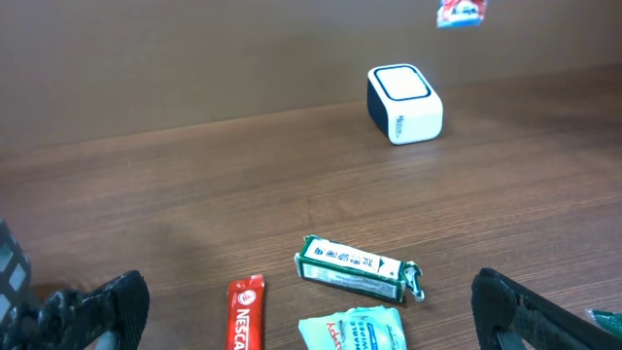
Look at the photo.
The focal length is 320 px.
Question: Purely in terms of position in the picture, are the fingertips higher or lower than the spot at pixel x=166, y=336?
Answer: Higher

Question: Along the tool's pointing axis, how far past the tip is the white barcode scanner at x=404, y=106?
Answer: Roughly 15.2 inches

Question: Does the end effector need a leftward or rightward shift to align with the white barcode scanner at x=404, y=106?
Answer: Right

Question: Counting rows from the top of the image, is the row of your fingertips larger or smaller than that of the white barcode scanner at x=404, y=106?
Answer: Larger

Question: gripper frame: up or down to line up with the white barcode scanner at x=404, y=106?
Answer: Down

